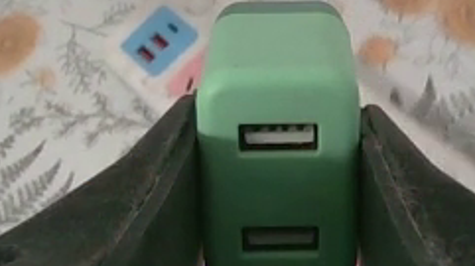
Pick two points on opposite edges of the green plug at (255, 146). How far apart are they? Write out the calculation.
Actual span ≈ 2.5 cm
Edges: (198, 146), (359, 146)
Apparent span = 359 - 198 = 161 px
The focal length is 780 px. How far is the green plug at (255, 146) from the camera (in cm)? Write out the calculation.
Depth = focal length × actual span / apparent span = 780 × 2.5 / 161 = 12.1 cm
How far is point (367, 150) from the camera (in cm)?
11.6
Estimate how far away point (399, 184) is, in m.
0.100
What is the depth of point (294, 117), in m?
0.120
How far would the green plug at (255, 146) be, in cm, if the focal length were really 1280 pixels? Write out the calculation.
Depth = focal length × actual span / apparent span = 1280 × 2.5 / 161 = 19.9 cm
